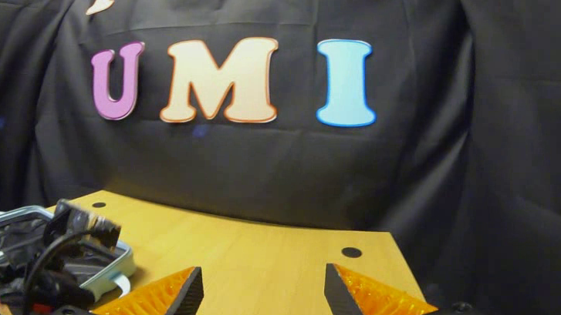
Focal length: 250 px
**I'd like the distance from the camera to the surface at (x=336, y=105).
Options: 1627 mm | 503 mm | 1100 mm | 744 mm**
744 mm

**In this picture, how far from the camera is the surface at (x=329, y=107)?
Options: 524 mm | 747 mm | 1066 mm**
747 mm

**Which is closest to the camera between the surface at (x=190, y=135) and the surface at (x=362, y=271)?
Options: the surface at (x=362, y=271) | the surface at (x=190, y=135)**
the surface at (x=362, y=271)

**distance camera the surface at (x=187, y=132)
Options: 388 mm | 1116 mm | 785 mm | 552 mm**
785 mm

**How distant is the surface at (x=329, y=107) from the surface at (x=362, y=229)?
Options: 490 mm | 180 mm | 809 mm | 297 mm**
490 mm

